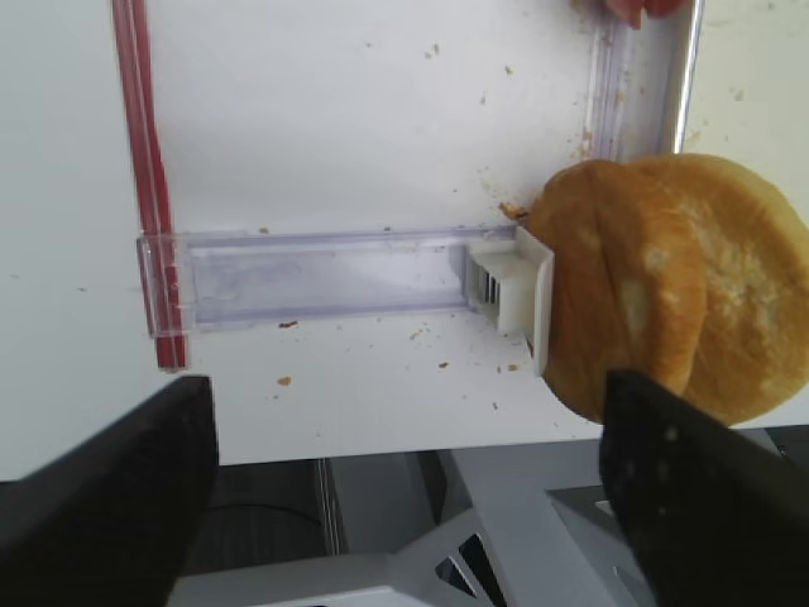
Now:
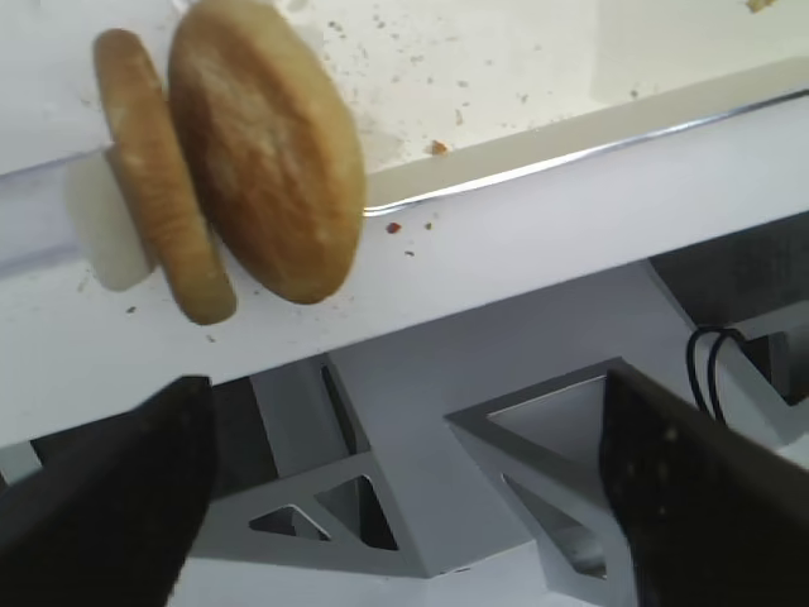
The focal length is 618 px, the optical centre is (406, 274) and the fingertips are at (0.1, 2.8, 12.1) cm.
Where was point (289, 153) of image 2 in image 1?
[767, 311]
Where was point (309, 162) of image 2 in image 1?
[791, 327]
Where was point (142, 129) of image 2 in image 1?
[687, 275]
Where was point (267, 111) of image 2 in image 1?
[758, 273]
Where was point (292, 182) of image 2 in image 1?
[756, 335]
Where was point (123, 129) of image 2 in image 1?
[667, 270]
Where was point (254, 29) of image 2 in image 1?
[773, 206]
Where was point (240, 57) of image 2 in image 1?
[748, 223]
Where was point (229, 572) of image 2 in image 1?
out of view
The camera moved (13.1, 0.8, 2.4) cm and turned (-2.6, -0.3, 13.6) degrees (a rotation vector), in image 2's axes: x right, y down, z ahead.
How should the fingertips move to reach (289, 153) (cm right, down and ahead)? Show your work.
Match in image 1: (767, 311)
Lens distortion: small
Without the rotation = (767, 311) rotated by (2.6, 0.3, -13.6) degrees = (767, 197)
Parallax in x = 767 − 289 = 478 px
Pixels from centre = 767 − 406 = 361 px
Depth = (focal length × move right − pixels from centre × move ahead) / parallax = (618 × 13.1 − 361 × 2.4) / 478 = (8095.8 − 866.4) / 478 = 7229.4 / 478 = 15.1 cm
Right of the camera = (x − centre x) × depth / focal length = (289 − 406) × 15.1 / 618 = -2.9 cm
Down from the camera = (y − centre y) × depth / focal length = (153 − 274) × 15.1 / 618 = -3.0 cm
From the fingertips = (right, down, depth) − fingertips = (-2.9, -3.0, 15.1) − (0.1, 2.8, 12.1) = (-3.0, -5.8, 3.0) cm
Between the fingers? no
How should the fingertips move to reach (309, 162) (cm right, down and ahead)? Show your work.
Match in image 1: (791, 327)
Lens distortion: small
Without the rotation = (791, 327) rotated by (2.6, 0.3, -13.6) degrees = (794, 207)
Parallax in x = 794 − 309 = 485 px
Pixels from centre = 794 − 406 = 388 px
Depth = (focal length × move right − pixels from centre × move ahead) / parallax = (618 × 13.1 − 388 × 2.4) / 485 = (8095.8 − 931.2) / 485 = 7164.6 / 485 = 14.8 cm
Right of the camera = (x − centre x) × depth / focal length = (309 − 406) × 14.8 / 618 = -2.3 cm
Down from the camera = (y − centre y) × depth / focal length = (162 − 274) × 14.8 / 618 = -2.7 cm
From the fingertips = (right, down, depth) − fingertips = (-2.3, -2.7, 14.8) − (0.1, 2.8, 12.1) = (-2.4, -5.5, 2.7) cm
Between the fingers? no
